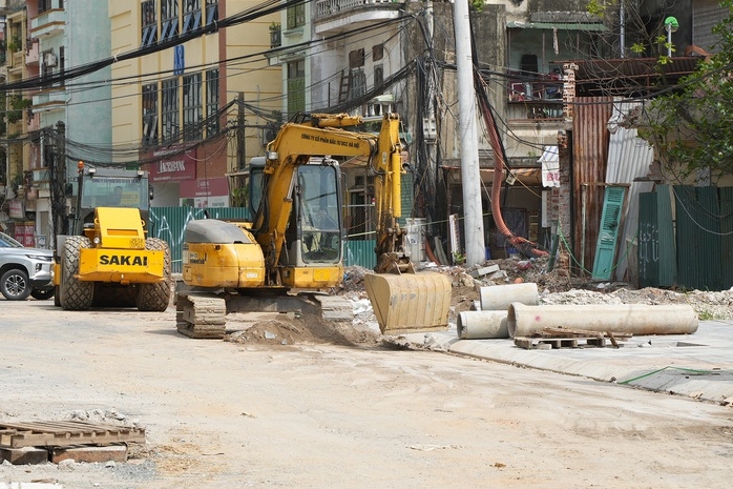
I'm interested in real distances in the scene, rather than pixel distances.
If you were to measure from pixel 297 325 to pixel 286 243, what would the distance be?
1.50 m

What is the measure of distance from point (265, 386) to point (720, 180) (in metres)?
16.0

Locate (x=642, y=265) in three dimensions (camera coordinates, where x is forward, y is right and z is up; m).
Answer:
(28.74, 6.20, -0.47)

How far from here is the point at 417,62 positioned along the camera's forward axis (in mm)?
38977

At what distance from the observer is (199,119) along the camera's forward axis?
56.0 m

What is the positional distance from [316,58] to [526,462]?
38818mm

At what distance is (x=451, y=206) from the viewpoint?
41.5 meters

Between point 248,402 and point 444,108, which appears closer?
point 248,402

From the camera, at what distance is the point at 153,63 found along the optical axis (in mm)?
60884

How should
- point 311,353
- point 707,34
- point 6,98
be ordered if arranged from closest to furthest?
point 311,353 → point 707,34 → point 6,98

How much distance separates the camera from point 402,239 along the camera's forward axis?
19.9 metres

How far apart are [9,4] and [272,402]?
69.1 metres

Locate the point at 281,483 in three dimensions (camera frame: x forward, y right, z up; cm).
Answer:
(923, -61, -173)

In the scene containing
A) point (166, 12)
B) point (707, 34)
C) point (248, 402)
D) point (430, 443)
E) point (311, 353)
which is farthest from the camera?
point (166, 12)

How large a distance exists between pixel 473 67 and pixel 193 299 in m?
11.3

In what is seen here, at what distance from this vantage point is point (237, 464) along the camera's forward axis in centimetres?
994

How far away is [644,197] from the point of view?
28.6m

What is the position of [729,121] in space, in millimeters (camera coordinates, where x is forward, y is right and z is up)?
(25735, 7302, 2473)

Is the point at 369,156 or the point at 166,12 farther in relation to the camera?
the point at 166,12

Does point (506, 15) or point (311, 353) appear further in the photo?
point (506, 15)

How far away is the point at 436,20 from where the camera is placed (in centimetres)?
4227

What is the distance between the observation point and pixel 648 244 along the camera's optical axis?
28.5 meters

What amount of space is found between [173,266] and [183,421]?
33640mm
